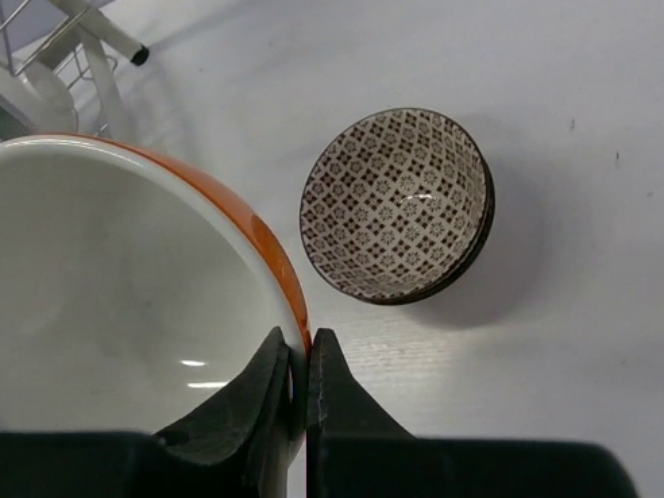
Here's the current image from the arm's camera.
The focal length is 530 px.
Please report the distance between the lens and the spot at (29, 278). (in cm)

16.6cm.

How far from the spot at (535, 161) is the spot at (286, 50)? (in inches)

9.7in or so.

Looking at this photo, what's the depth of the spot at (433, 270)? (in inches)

12.8in, roughly.

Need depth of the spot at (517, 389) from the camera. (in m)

I'd say 0.319m.

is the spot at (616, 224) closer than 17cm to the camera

No

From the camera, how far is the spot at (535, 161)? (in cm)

35.3cm or so.

